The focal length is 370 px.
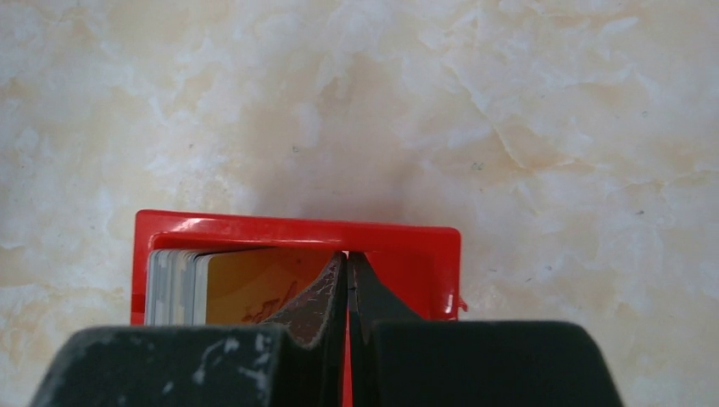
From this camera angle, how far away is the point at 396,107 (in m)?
0.202

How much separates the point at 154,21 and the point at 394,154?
16.5 centimetres

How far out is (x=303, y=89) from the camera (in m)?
0.208

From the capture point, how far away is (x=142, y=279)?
133 millimetres

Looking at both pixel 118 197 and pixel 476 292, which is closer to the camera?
pixel 476 292

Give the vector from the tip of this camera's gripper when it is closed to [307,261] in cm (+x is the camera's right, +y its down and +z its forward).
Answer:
(-1.9, 0.3, 0.8)

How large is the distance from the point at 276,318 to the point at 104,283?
0.197m

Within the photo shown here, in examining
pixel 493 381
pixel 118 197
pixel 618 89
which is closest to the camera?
pixel 493 381

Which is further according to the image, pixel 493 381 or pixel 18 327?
pixel 18 327

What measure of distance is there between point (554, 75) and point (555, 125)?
0.027 meters

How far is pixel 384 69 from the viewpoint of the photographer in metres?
0.203

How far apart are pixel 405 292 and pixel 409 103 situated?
0.109m

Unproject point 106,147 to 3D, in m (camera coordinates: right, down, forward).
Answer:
(-0.154, -0.035, 0.221)

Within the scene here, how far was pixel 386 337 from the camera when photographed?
0.035 m

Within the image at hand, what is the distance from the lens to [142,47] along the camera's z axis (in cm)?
21.8

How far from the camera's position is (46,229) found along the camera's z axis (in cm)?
22.5

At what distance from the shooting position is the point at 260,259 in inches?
5.65

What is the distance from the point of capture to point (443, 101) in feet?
0.654

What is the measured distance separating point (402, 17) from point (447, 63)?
0.036m

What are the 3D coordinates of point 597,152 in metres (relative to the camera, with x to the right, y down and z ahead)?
(0.125, -0.028, 0.191)

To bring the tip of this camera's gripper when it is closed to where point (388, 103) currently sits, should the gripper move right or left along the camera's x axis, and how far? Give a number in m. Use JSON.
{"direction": "right", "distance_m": 0.020}

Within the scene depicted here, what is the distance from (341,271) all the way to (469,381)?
8.7 centimetres

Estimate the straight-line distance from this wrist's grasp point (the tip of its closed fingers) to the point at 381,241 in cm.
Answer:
2.5

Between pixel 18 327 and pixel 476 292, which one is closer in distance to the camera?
pixel 476 292

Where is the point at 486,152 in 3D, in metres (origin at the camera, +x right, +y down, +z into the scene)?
(0.068, -0.029, 0.197)

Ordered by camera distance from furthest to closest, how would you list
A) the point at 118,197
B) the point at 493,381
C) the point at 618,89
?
1. the point at 118,197
2. the point at 618,89
3. the point at 493,381

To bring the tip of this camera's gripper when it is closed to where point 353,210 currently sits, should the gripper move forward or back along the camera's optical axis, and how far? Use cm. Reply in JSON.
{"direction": "forward", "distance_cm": 5.6}
